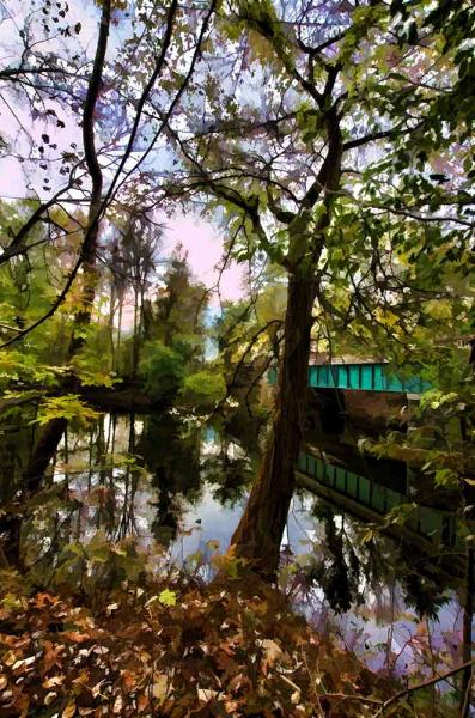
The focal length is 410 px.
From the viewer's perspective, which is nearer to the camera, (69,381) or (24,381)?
(24,381)

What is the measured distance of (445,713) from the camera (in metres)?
2.29

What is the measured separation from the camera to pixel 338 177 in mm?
3898

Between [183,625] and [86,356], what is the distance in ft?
10.8

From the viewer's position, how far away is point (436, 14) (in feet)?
3.86

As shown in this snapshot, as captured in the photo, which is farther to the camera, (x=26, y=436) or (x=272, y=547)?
(x=26, y=436)

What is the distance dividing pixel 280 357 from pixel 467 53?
3.37 m

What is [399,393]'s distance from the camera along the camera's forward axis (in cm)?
1091

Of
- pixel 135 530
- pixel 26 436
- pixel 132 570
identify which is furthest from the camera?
pixel 26 436

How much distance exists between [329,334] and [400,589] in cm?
413

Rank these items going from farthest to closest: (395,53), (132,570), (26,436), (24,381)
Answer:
(26,436)
(24,381)
(132,570)
(395,53)

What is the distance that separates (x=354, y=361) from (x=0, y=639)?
11257 mm

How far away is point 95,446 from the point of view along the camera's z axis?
1336cm

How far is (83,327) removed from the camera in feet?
15.5

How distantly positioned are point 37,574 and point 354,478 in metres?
8.48

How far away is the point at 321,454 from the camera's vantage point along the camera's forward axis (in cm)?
402

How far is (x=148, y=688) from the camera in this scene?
1.98m

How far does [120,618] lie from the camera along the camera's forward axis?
109 inches

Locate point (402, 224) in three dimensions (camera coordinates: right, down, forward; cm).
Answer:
(68, -55, 168)

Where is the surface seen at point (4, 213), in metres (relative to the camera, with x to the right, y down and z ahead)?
(-4.11, -2.56, 7.22)

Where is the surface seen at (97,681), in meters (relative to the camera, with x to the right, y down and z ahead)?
(-0.69, 1.58, 2.01)

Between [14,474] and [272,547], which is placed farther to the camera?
[14,474]

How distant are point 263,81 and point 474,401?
171 inches
